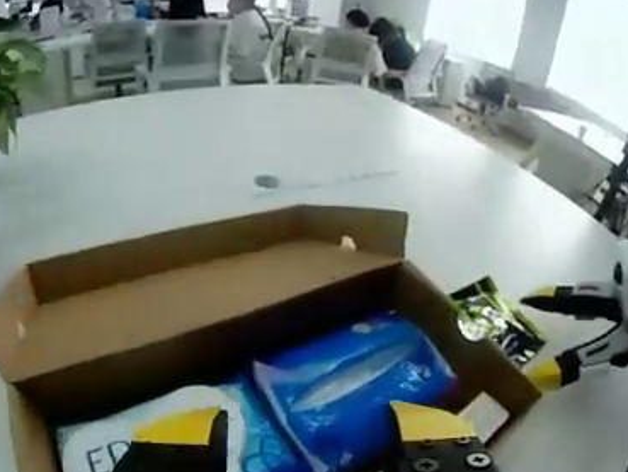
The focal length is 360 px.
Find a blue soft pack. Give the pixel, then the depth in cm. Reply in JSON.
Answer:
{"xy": [358, 387], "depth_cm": 21.4}

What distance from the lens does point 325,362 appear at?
0.23m

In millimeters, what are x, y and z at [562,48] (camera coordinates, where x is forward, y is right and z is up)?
(3387, 3233, 2448)

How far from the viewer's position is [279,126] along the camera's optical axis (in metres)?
0.73

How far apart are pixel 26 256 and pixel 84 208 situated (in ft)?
0.36

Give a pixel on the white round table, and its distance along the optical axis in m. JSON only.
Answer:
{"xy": [128, 181], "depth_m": 0.481}

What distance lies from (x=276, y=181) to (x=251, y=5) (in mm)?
2596

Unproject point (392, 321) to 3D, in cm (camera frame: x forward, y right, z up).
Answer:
(26.9, 6.1, -6.5)

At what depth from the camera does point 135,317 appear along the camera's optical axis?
22.0 centimetres

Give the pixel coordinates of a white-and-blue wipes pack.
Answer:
(119, 443)

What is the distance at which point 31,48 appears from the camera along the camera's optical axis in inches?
12.74

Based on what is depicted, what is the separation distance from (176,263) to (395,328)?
0.685ft

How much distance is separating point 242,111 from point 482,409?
769 millimetres

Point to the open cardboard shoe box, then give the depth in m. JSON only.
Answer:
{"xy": [247, 350], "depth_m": 0.225}

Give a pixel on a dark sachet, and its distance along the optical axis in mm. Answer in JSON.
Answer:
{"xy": [497, 319], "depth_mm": 366}

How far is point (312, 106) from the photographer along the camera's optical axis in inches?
35.48

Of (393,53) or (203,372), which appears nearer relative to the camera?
(203,372)

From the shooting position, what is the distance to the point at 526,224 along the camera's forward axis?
0.57 m

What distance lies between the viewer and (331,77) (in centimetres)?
288.4

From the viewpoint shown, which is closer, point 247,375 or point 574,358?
point 247,375

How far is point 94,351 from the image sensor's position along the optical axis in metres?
0.17

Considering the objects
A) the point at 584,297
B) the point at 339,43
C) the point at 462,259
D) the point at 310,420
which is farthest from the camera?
the point at 339,43
